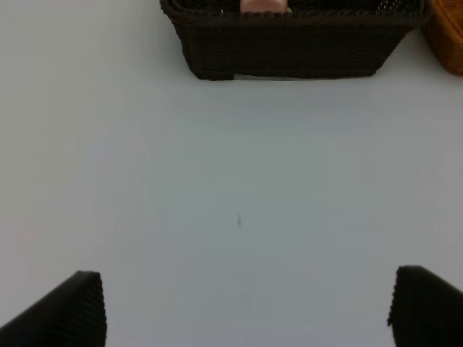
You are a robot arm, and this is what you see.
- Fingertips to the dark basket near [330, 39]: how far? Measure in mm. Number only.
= 417
